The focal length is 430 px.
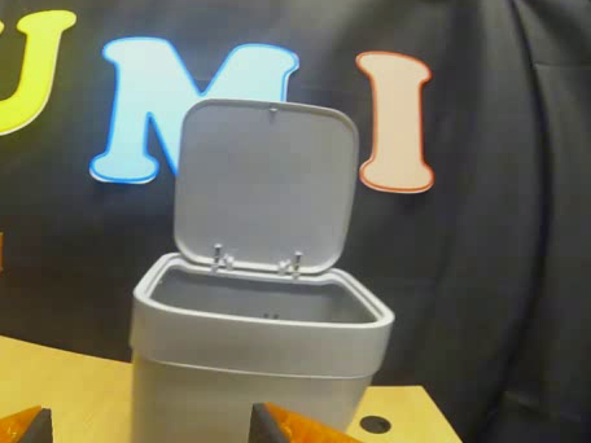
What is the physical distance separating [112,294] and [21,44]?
23.77 inches

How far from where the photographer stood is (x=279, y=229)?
1.517 ft

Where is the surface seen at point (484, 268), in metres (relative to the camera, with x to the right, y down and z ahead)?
(0.419, 0.106, 0.830)

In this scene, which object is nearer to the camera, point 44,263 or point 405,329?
point 44,263

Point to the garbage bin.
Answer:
[244, 407]

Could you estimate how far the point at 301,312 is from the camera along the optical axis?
46.3cm

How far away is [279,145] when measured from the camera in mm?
440

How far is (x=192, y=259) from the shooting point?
0.44 metres

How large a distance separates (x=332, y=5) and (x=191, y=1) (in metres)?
0.29

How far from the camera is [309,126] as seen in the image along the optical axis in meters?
0.44

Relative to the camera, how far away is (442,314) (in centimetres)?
82.0

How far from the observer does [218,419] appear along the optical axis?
27.0cm

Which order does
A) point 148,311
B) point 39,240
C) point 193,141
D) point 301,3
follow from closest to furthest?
point 148,311 < point 193,141 < point 39,240 < point 301,3

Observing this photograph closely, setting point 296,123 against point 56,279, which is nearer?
point 296,123

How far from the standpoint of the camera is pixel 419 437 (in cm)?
58.9

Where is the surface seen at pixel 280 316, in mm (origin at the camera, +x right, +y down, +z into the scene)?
(-13, 121, 458)

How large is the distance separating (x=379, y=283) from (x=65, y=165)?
0.64 metres

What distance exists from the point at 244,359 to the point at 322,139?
0.29 meters
